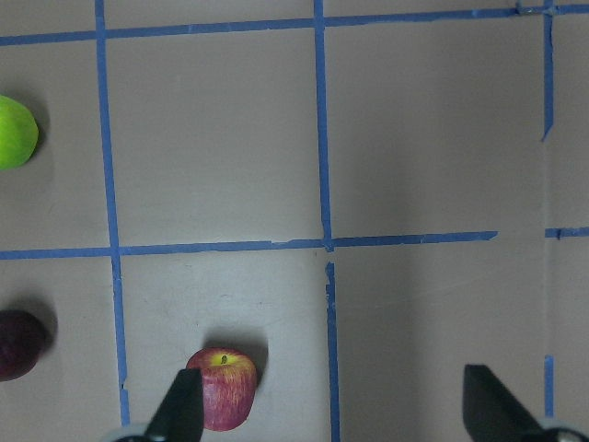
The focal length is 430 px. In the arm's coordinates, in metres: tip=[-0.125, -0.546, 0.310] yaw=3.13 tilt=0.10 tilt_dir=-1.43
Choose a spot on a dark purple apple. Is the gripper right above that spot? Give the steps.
Dark purple apple: at (23, 333)
Going straight down, the gripper lands at: (315, 271)
Gap right in the picture ≈ -0.308 m
Gap up in the picture ≈ -0.057 m
Picture right, in the arm's axes = (cos(yaw), sin(yaw)) = (cos(3.13), sin(3.13)) = (-1.000, 0.012)
Picture up, in the arm's axes = (-sin(yaw), cos(yaw)) = (-0.012, -1.000)
Move = gap right × picture right + gap up × picture up = -0.308 × (-1.000, 0.012) + (-0.057) × (-0.012, -1.000) = (0.309, 0.053) m
Target = tip + move = (-0.125, -0.546) + (0.309, 0.053) = (0.184, -0.493) m
Distance to move = √(0.309² + 0.053²) = 0.314 m
Lined up (within 0.02 m)? 0.314 ≥ 0.02, so no
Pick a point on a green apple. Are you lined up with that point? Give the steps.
Green apple: at (19, 131)
Going straight down, the gripper lands at: (315, 271)
Gap right in the picture ≈ -0.299 m
Gap up in the picture ≈ 0.154 m
Picture right, in the arm's axes = (cos(yaw), sin(yaw)) = (cos(3.13), sin(3.13)) = (-1.000, 0.012)
Picture up, in the arm's axes = (-sin(yaw), cos(yaw)) = (-0.012, -1.000)
Move = gap right × picture right + gap up × picture up = -0.299 × (-1.000, 0.012) + 0.154 × (-0.012, -1.000) = (0.297, -0.158) m
Target = tip + move = (-0.125, -0.546) + (0.297, -0.158) = (0.172, -0.704) m
Distance to move = √(0.297² + (-0.158)²) = 0.336 m
Lined up (within 0.02 m)? 0.336 ≥ 0.02, so no
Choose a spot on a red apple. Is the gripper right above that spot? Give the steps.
Red apple: at (227, 370)
Going straight down, the gripper lands at: (315, 271)
Gap right in the picture ≈ -0.089 m
Gap up in the picture ≈ -0.090 m
Picture right, in the arm's axes = (cos(yaw), sin(yaw)) = (cos(3.13), sin(3.13)) = (-1.000, 0.012)
Picture up, in the arm's axes = (-sin(yaw), cos(yaw)) = (-0.012, -1.000)
Move = gap right × picture right + gap up × picture up = -0.089 × (-1.000, 0.012) + (-0.090) × (-0.012, -1.000) = (0.090, 0.089) m
Target = tip + move = (-0.125, -0.546) + (0.090, 0.089) = (-0.035, -0.457) m
Distance to move = √(0.090² + 0.089²) = 0.127 m
Lined up (within 0.02 m)? 0.127 ≥ 0.02, so no
